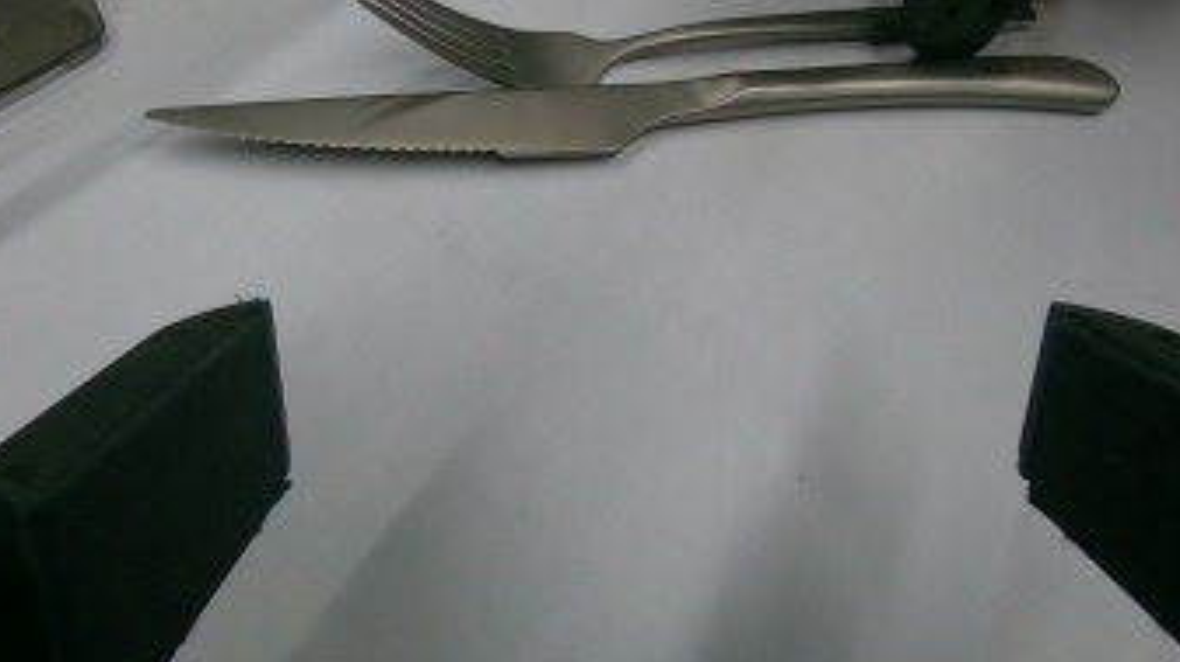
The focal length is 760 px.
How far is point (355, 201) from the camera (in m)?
0.158
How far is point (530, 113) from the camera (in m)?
0.173
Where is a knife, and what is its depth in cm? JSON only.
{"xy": [554, 124], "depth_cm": 17.2}
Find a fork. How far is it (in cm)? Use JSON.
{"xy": [516, 57], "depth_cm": 18.4}
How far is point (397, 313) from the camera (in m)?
0.142
